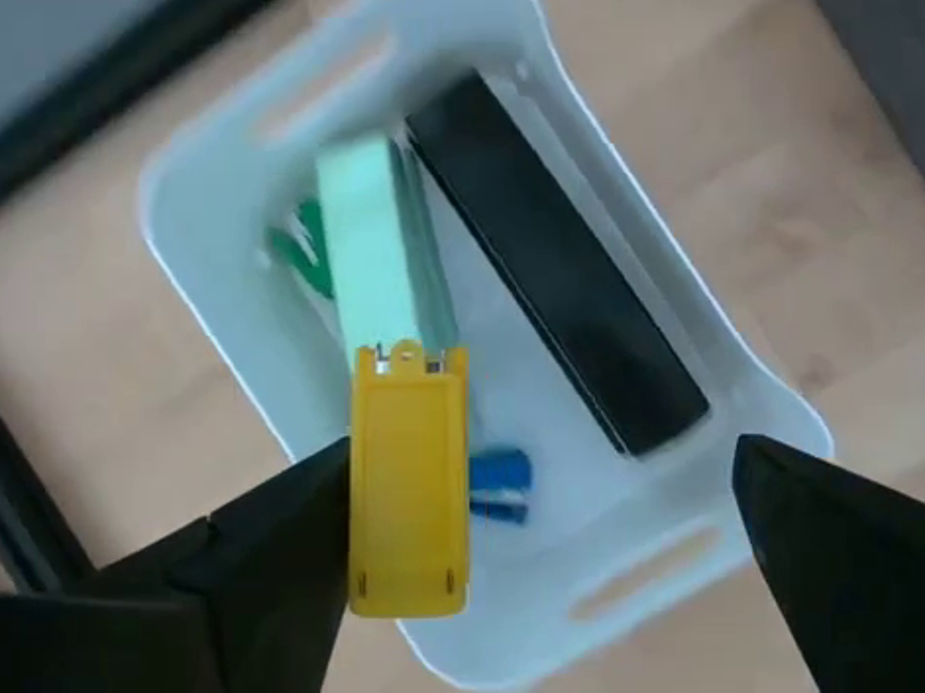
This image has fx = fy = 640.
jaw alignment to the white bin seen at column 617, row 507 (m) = right: 0.04, down: 0.10
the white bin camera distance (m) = 0.26
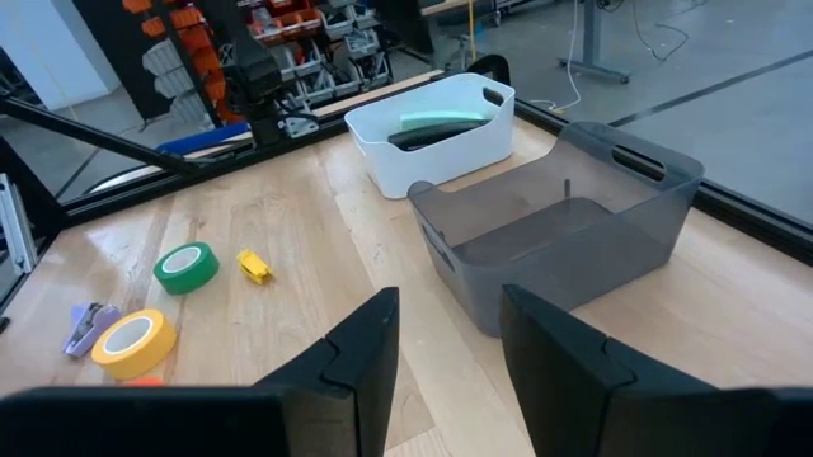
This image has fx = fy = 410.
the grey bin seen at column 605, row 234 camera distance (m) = 0.28
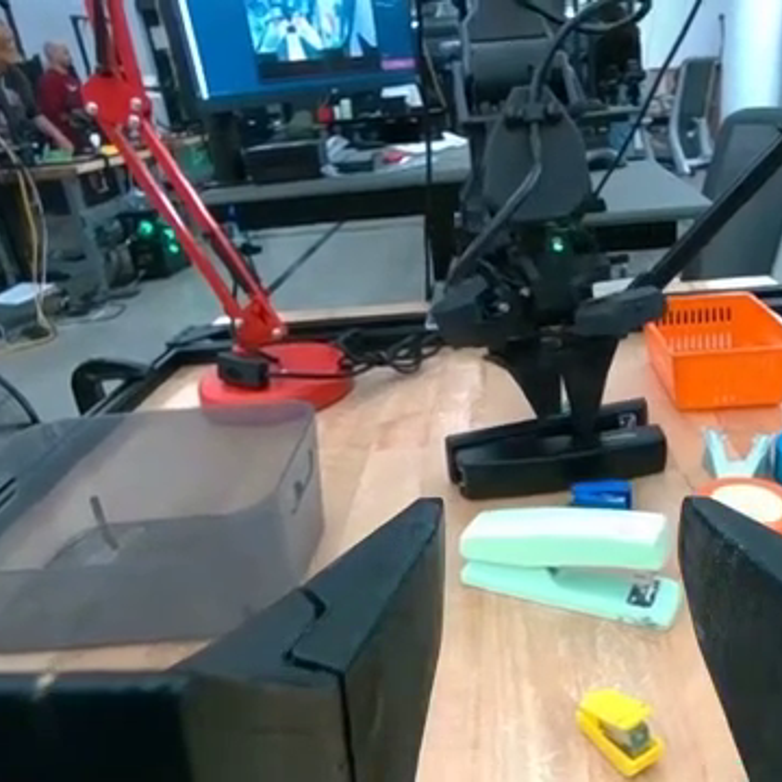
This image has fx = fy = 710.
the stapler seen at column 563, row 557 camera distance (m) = 0.37
